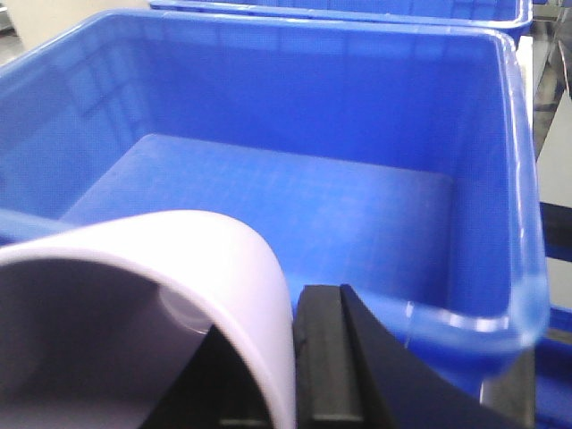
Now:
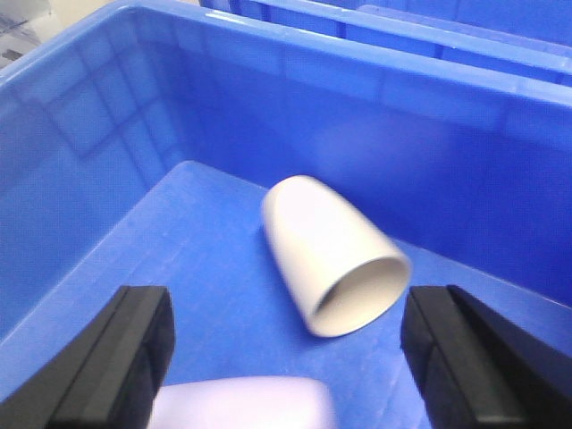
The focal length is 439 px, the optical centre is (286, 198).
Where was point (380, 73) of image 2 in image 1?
[276, 31]
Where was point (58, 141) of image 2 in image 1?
[69, 99]
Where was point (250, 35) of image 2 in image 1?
[195, 22]
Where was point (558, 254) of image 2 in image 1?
[396, 131]
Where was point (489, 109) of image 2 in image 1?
[337, 41]
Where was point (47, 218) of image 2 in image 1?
[62, 156]
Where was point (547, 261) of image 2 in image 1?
[393, 139]
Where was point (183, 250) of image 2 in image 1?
[159, 184]
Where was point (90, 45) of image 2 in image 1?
[87, 36]
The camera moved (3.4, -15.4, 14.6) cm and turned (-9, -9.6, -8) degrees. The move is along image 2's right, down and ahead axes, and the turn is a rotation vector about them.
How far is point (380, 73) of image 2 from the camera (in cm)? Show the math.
In image 1: (276, 31)
Lens distortion: small
With the camera's turn undone = (276, 31) rotated by (9, 9.6, 8) degrees = (383, -51)
Shift in y = -51 - 73 = -124 px
Pixels from centre = -51 - 198 = -249 px
Depth = (focal length × move down - pixels from centre × move ahead) / shift = (439 × (-15.4) - (-249) × 14.6) / (-124) = (-6760.6 - (-3635.4)) / (-124) = -3125.2 / (-124) = 25.2 cm
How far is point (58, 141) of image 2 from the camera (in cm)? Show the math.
In image 1: (69, 99)
Lens distortion: small
With the camera's turn undone = (69, 99) rotated by (9, 9.6, 8) degrees = (165, 8)
Shift in y = 8 - 141 = -133 px
Pixels from centre = 8 - 198 = -190 px
Depth = (focal length × move down - pixels from centre × move ahead) / shift = (439 × (-15.4) - (-190) × 14.6) / (-133) = (-6760.6 - (-2774)) / (-133) = -3986.6 / (-133) = 30.0 cm
